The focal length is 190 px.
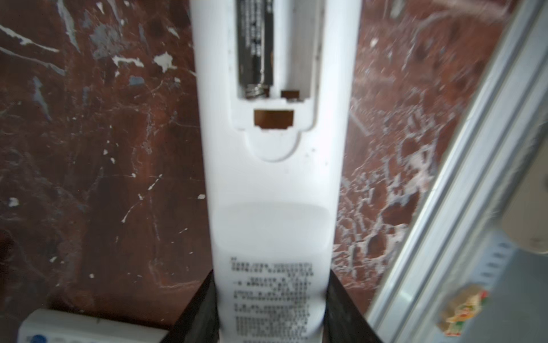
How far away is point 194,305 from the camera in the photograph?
0.071 meters

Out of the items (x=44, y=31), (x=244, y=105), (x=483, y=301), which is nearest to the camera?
(x=244, y=105)

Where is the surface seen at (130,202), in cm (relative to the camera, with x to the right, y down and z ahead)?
(-9.8, 2.1, 13.3)

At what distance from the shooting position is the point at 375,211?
0.540ft

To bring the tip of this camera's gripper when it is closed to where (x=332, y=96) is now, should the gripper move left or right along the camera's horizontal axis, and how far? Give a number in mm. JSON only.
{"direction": "right", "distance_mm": 18}

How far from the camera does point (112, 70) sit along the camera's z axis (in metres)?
0.113

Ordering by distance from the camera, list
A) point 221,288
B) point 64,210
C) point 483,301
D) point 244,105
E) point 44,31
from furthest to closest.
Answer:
point 483,301 → point 64,210 → point 44,31 → point 221,288 → point 244,105

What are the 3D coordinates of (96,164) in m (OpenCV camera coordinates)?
(-0.114, -0.004, 0.124)

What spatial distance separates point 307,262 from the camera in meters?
0.072

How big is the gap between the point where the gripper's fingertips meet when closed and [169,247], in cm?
9.2

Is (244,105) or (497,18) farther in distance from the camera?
(497,18)

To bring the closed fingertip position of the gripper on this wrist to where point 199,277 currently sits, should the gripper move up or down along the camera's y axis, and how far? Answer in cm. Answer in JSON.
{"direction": "down", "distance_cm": 2.9}

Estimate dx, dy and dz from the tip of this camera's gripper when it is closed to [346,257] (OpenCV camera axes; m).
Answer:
(0.067, 0.021, 0.077)

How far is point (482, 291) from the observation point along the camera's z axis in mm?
192

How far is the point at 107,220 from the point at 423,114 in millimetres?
244

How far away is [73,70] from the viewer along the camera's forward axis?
0.111 meters

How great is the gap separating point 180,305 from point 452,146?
10.10 inches

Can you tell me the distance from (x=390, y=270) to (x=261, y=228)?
17.8 cm

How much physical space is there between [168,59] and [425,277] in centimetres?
28.0

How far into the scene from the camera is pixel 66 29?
0.347 feet

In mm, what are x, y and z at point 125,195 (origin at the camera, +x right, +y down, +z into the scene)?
(-101, 16, 131)

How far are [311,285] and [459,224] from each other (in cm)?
19.2

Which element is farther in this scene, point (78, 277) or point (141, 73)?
point (78, 277)

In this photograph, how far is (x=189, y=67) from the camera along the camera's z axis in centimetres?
11.9

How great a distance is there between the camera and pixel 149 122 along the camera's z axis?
12.3 centimetres

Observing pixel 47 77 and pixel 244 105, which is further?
pixel 47 77

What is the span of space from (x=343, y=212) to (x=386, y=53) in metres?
0.114
